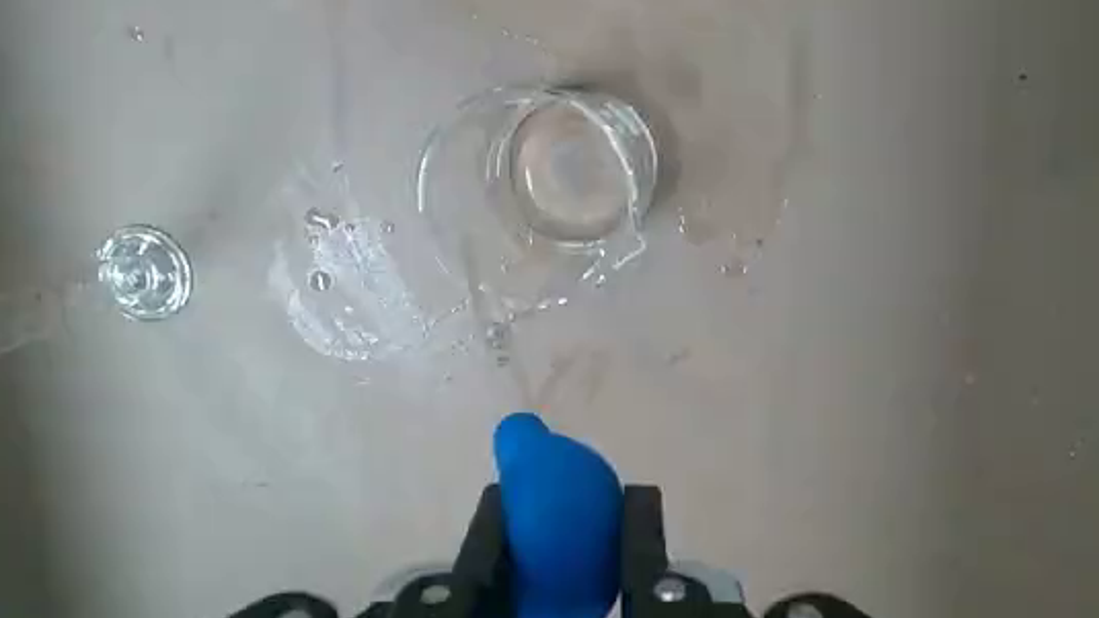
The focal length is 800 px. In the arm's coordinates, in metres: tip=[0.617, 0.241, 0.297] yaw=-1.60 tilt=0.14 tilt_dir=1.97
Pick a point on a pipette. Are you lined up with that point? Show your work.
Pipette: at (557, 526)
Where the gripper would land: (575, 522)
Offset right in the image ≈ 0.002 m
Offset up in the image ≈ 0.012 m
Image right, in the arm's axes = (cos(yaw), sin(yaw)) = (cos(-1.60), sin(-1.60)) = (-0.029, -1.000)
Image up, in the arm's axes = (-sin(yaw), cos(yaw)) = (1.000, -0.029)
Move = offset right × image right + offset up × image up = 0.002 × (-0.029, -1.000) + 0.012 × (1.000, -0.029) = (0.012, -0.002) m
Goal = tip + move = (0.617, 0.241) + (0.012, -0.002) = (0.629, 0.239) m
Distance to move = √(0.012² + (-0.002)²) = 0.012 m
Lined up (within 0.02 m)? 0.012 < 0.02, so yes
